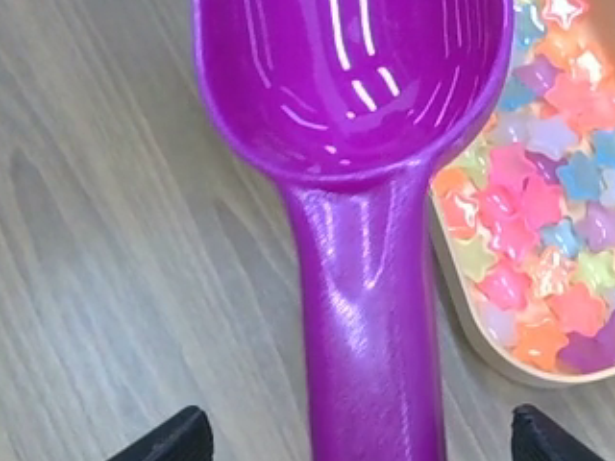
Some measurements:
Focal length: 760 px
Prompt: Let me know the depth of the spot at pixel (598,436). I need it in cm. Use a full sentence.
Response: The spot at pixel (598,436) has a depth from the camera of 28.9 centimetres.

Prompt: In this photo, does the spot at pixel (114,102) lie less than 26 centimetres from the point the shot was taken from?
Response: no

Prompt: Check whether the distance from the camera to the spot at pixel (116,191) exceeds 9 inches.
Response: yes

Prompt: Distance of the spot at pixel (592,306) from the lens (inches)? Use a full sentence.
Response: The spot at pixel (592,306) has a depth from the camera of 11.6 inches.

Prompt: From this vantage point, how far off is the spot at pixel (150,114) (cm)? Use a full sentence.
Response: The z-distance from the camera to the spot at pixel (150,114) is 35.0 centimetres.

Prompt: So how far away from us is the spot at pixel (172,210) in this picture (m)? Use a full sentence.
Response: In camera coordinates, the spot at pixel (172,210) has a depth of 0.336 metres.

